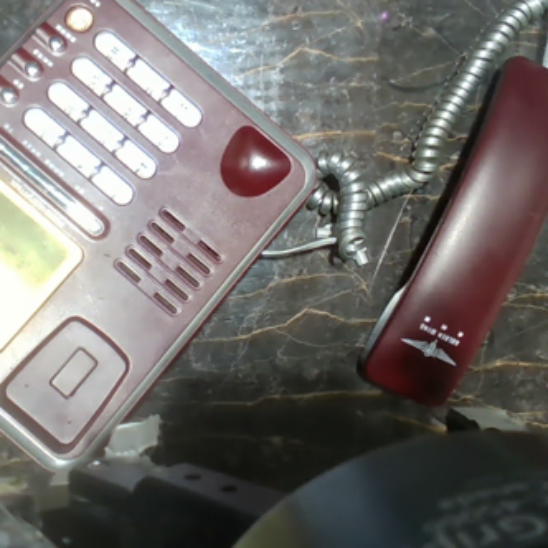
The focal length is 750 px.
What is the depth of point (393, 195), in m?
0.416
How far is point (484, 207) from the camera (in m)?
0.389
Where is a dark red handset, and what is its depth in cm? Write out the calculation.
Location: (439, 316)
Endpoints: (441, 216), (525, 258)
Span in pixels = √((525 − 441)² + (258 − 216)²) = 94 px
Physical span ≈ 4.8 cm
Distance = focal length × physical span ÷ span in pixels = 750 × 4.8 ÷ 94 = 38.3 cm
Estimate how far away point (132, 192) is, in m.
0.382
